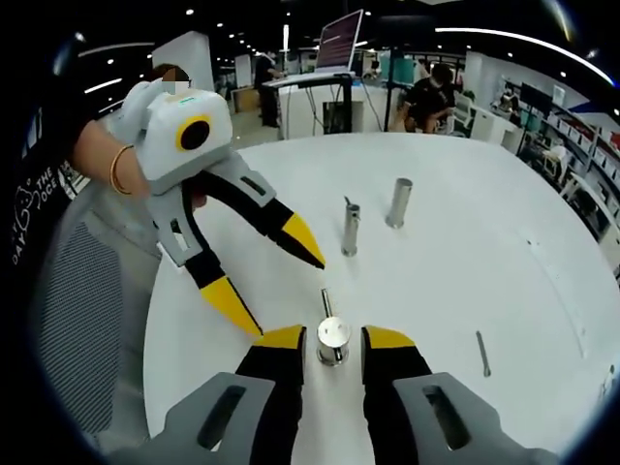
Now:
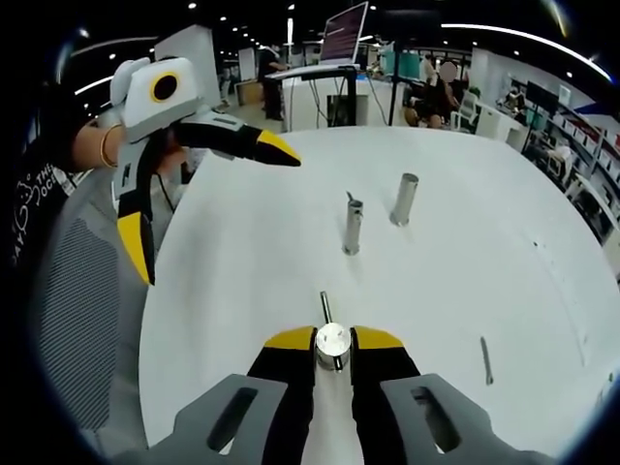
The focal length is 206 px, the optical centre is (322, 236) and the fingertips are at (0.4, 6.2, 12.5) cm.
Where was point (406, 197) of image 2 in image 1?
[401, 200]
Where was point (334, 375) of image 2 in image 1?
[334, 368]
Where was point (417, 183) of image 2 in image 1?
[411, 187]
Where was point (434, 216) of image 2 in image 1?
[428, 218]
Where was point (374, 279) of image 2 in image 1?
[371, 278]
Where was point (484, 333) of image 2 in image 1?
[480, 328]
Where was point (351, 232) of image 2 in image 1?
[349, 235]
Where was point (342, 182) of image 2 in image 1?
[339, 187]
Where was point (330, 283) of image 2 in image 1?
[330, 281]
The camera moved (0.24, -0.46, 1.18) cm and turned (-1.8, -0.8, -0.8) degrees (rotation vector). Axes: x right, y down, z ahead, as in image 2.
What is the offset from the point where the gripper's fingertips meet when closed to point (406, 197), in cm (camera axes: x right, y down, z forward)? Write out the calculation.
Same point in image 1: (401, 200)
Lens distortion: small
Corrected for the turn = (401, 200) rotated by (1.8, 0.8, 0.8) degrees = (405, 194)
Shift in y = 194 − 197 = -3 px, too small to triangulate
Estimated depth ≈ 21.3 cm
Right of the camera ≈ 9.4 cm
Down from the camera ≈ -4.4 cm
Offset = (right, down, depth) − fingertips = (9.4, -4.4, 21.3) − (0.4, 6.2, 12.5) = (9.0, -10.6, 8.8) cm
Between the fingers? no
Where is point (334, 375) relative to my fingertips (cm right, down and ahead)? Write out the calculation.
Same point in image 1: (334, 368)
Lens distortion: too large to triangulate
Estimated depth ≈ 13.6 cm
Right of the camera ≈ 0.9 cm
Down from the camera ≈ 11.1 cm
Offset = (right, down, depth) − fingertips = (0.9, 11.1, 13.6) − (0.4, 6.2, 12.5) = (0.5, 4.9, 1.1) cm
Between the fingers? no
